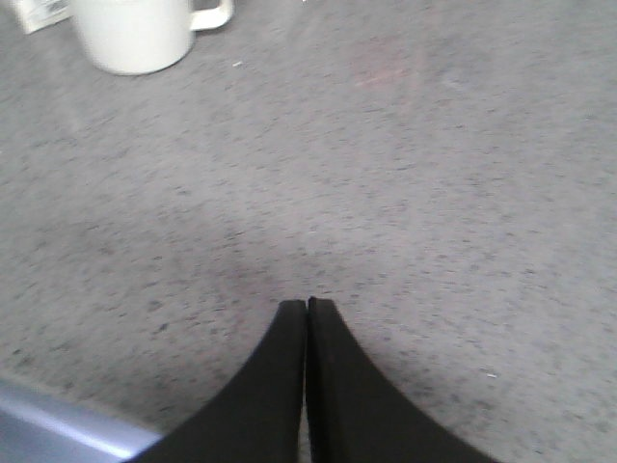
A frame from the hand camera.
For the spot at pixel (x=575, y=47) and the spot at pixel (x=131, y=386), whose distance to the camera is larger?
A: the spot at pixel (x=575, y=47) B: the spot at pixel (x=131, y=386)

A: the spot at pixel (x=575, y=47)

Checking: how far is the spot at pixel (x=324, y=412) from my camera right now?
A: 3.9 cm B: 7.1 cm

B: 7.1 cm

Measure the straight-line distance from the spot at pixel (x=131, y=386) to the spot at pixel (x=233, y=424).
A: 17.3 cm B: 10.0 cm

A: 17.3 cm

distance camera the spot at pixel (x=421, y=222)
A: 43.4 cm B: 27.2 cm

B: 27.2 cm

How far into the scene is the spot at pixel (x=233, y=424), counting from the camera?
A: 3.2 cm B: 4.5 cm C: 6.4 cm

C: 6.4 cm

Seen from the camera, which is farther off, the spot at pixel (x=308, y=413) or the spot at pixel (x=87, y=118)?
A: the spot at pixel (x=308, y=413) B: the spot at pixel (x=87, y=118)

B: the spot at pixel (x=87, y=118)

Roughly how far is the spot at pixel (x=308, y=413) from the spot at pixel (x=324, y=412) in the actual scene?
A: 6.2 cm B: 3.8 cm C: 1.4 cm D: 2.3 cm

B: 3.8 cm

